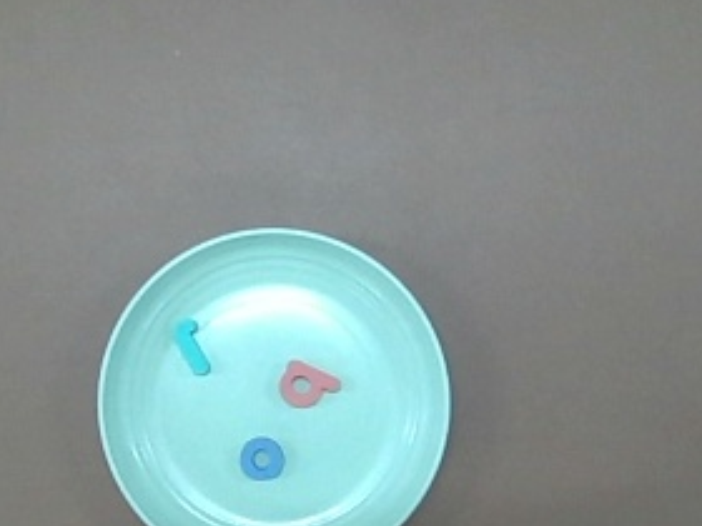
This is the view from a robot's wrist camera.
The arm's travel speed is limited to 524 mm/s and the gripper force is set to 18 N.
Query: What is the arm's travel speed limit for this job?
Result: The arm's travel speed limit is 524 mm/s.
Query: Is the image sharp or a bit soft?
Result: A bit soft.
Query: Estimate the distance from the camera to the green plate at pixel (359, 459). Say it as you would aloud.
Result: fifty-five centimetres
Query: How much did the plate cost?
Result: Can't tell from the photo.
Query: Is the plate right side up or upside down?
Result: Right side up.
